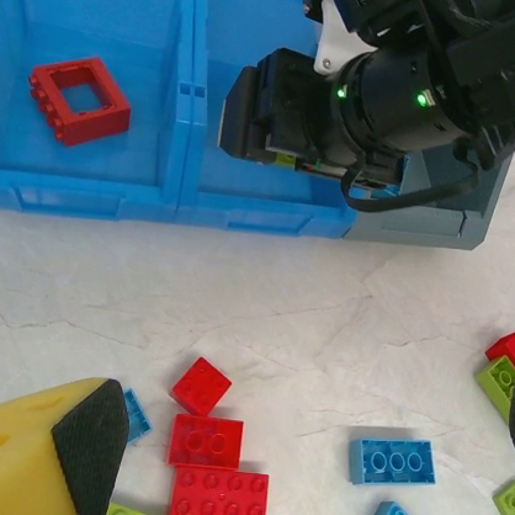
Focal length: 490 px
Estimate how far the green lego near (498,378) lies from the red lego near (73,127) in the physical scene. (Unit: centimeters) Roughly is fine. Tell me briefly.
The distance from the red lego near (73,127) to the green lego near (498,378) is 44 cm.
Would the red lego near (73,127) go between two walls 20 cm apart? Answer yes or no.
Yes.
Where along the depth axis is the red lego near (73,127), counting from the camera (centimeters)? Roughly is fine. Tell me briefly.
The camera is separated from the red lego near (73,127) by 40 cm.
